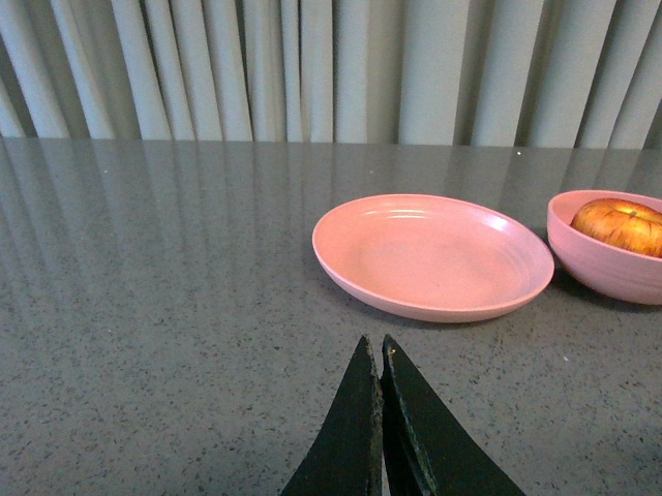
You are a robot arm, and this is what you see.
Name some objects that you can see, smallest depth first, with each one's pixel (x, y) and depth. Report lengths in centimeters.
1. pink bowl: [610, 271], 29.2 cm
2. yellow red apple: [635, 227], 30.1 cm
3. pink plate: [421, 257], 36.7 cm
4. white curtain: [579, 73], 64.9 cm

